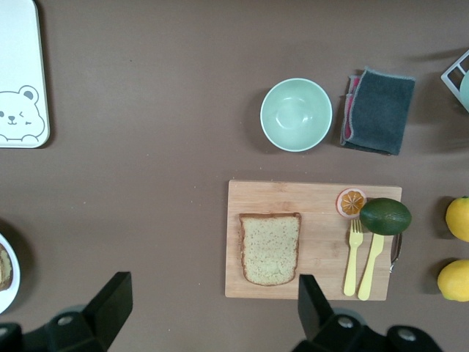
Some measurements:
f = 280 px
Is the tool tip left of the cutting board located at <323, 257>? Answer: Yes.
If the hand keeps moving straight where it points, how far until the fingertips are level with the cutting board located at <323, 257>? Answer: Approx. 14.8 inches.
